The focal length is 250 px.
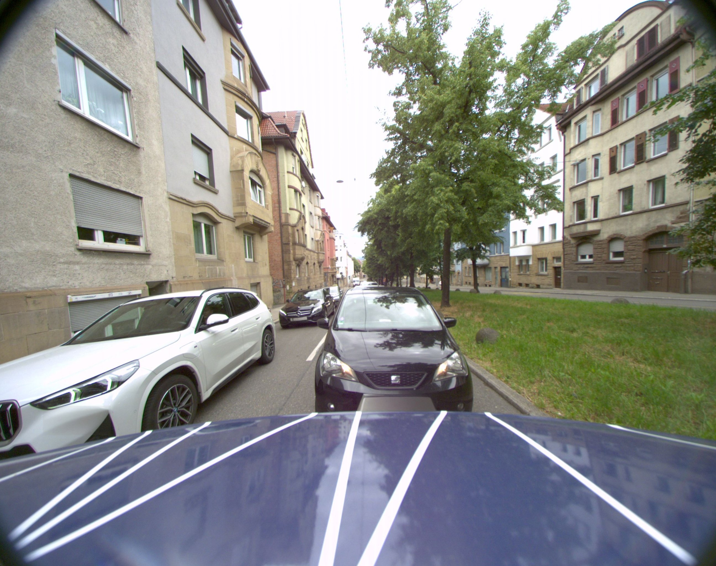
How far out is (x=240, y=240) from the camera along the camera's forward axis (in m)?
13.6

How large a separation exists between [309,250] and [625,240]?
90.0ft

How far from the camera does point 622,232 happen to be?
58.7 ft

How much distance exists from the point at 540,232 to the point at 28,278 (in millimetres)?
33697

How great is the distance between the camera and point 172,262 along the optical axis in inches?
343

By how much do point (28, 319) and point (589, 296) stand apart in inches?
1033

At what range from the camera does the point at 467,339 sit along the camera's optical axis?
621cm

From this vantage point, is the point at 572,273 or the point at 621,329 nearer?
the point at 621,329

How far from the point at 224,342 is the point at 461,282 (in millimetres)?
49866

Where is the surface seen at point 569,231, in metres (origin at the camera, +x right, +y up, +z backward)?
(18.73, 4.82, -22.43)

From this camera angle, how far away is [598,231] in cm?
1952

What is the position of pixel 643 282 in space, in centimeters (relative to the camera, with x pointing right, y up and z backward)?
(1887, 23, -1671)

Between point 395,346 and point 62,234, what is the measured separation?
7733 mm

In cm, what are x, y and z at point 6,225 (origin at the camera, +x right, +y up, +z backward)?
(-658, 112, -469)

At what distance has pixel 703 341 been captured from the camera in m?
4.52

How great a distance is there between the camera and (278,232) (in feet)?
73.0

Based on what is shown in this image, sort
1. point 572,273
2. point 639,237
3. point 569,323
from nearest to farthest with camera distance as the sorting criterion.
point 569,323 → point 639,237 → point 572,273

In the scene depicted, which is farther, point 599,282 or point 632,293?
point 599,282

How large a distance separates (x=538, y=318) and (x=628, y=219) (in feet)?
57.3

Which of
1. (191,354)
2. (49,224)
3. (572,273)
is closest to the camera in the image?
(191,354)

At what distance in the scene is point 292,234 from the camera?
22.8 metres

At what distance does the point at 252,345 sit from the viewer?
4543 mm
